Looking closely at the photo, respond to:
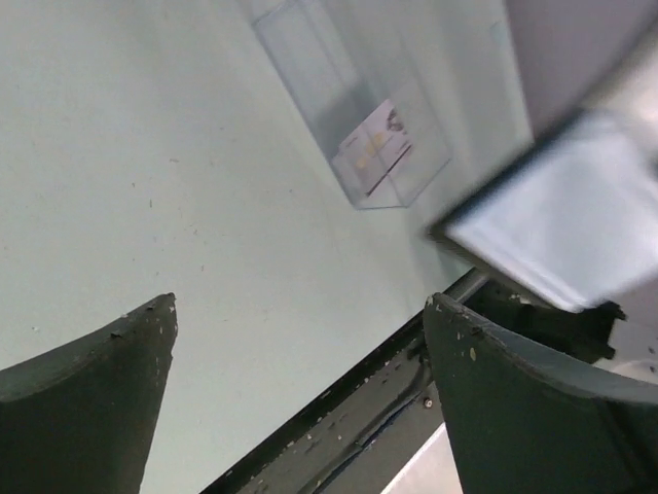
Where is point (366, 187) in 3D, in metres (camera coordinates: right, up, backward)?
(0.037, 0.059, -0.445)

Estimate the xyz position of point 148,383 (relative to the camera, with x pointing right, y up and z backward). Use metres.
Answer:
(-0.050, -0.037, -0.118)

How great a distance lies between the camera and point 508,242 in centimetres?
20.1

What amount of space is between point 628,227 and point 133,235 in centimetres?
28.9

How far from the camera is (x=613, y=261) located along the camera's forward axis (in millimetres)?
206

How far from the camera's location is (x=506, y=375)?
90 millimetres

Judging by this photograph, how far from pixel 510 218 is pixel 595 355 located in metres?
0.33

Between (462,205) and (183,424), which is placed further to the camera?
(183,424)

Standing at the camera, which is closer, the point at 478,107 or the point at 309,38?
the point at 309,38

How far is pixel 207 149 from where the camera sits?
0.34m

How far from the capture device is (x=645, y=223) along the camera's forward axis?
0.641ft

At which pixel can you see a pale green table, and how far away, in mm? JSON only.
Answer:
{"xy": [19, 154], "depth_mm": 261}

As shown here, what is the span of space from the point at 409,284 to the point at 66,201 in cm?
35.2

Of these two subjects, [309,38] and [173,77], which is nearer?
[173,77]

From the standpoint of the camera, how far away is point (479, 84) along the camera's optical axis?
59.9 cm

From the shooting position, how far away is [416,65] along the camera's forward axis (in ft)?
1.68

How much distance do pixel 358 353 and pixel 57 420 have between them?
0.39m

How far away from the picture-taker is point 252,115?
370mm
